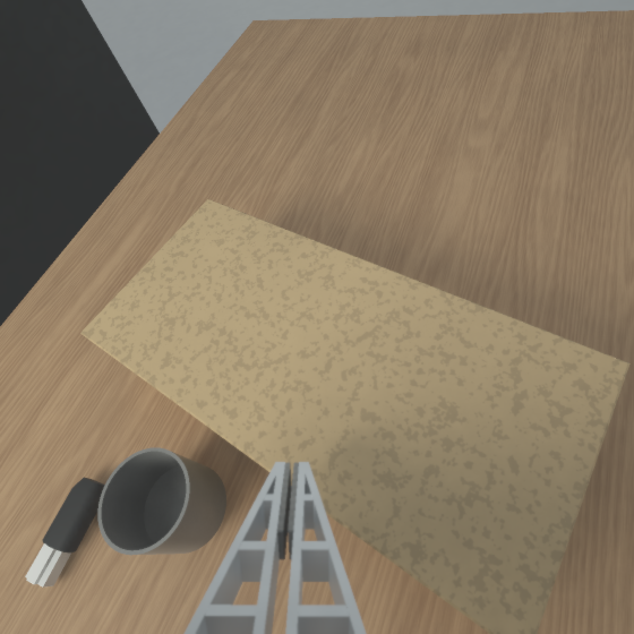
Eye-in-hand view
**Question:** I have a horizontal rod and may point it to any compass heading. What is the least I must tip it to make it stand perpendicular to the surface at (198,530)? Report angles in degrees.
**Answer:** 0°.

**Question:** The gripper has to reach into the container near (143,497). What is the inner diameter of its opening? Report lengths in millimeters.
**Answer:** 37mm.

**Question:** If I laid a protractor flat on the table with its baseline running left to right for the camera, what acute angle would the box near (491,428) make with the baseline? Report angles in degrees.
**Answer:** 34°.

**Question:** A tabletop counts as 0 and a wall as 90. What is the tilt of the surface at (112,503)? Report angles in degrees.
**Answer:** 90°.

